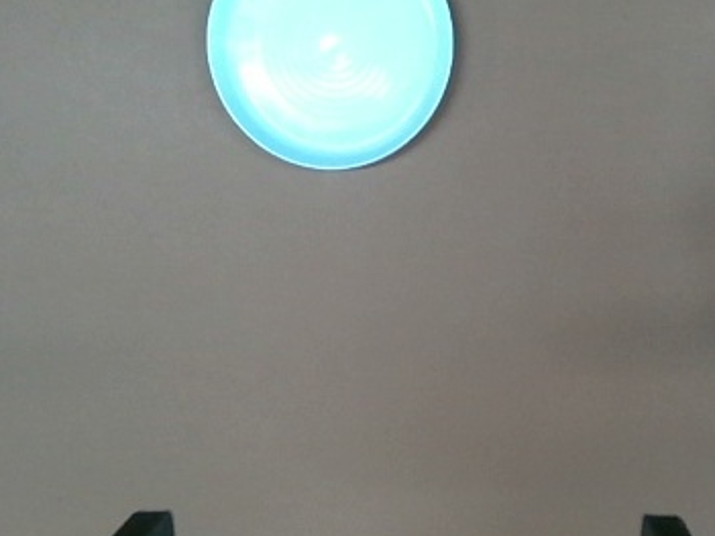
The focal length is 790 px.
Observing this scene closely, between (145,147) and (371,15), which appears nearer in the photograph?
(371,15)

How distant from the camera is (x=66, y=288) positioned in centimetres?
68.1

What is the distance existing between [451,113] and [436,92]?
0.075 ft

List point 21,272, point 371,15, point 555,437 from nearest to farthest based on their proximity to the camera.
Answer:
point 371,15
point 555,437
point 21,272

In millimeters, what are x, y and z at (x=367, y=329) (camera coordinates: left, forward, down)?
(-10, 644, 49)

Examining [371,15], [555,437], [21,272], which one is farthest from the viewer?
[21,272]

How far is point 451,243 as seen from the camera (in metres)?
0.620

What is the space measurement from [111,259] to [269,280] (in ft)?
0.432

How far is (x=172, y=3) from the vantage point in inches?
24.60

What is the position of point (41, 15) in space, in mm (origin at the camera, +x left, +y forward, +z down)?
(243, 644, -197)

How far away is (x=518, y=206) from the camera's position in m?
0.606

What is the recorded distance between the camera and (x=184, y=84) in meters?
0.634

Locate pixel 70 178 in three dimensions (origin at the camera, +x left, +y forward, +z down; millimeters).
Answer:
(227, 664, -72)

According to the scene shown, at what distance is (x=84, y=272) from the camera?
676 millimetres

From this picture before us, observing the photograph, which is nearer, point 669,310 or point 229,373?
point 669,310

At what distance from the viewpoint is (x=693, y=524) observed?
62.6 cm

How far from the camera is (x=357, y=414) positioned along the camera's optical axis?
25.90 inches

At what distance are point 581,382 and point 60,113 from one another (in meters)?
0.467

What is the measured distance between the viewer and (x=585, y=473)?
2.079ft

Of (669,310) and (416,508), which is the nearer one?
(669,310)

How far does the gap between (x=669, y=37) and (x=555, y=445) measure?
333mm

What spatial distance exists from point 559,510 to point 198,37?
1.567 ft

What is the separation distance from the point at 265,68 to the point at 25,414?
14.18 inches
